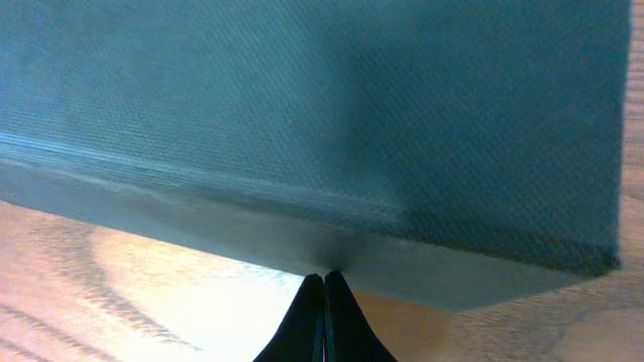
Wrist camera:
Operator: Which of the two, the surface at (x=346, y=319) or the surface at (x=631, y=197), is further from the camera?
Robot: The surface at (x=631, y=197).
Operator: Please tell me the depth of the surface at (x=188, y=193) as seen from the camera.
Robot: 5.9cm.
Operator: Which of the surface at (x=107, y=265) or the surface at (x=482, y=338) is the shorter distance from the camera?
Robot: The surface at (x=482, y=338).
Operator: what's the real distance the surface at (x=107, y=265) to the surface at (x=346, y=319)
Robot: 12.8cm.
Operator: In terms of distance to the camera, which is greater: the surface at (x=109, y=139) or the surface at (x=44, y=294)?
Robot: The surface at (x=44, y=294).
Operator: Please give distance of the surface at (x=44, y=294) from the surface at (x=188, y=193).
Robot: 14.6cm.
